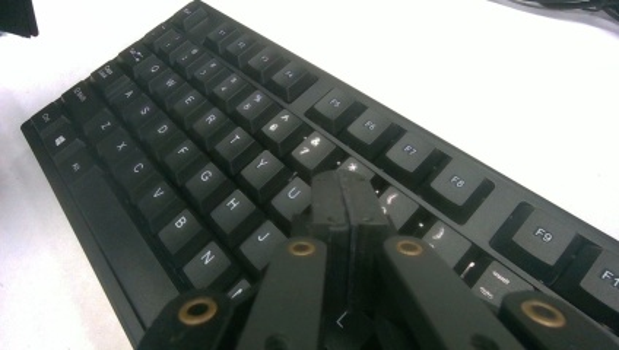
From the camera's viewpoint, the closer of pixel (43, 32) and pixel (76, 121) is pixel (76, 121).
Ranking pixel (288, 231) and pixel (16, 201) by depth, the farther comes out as pixel (16, 201).
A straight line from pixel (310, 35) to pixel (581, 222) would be 163 millimetres long.
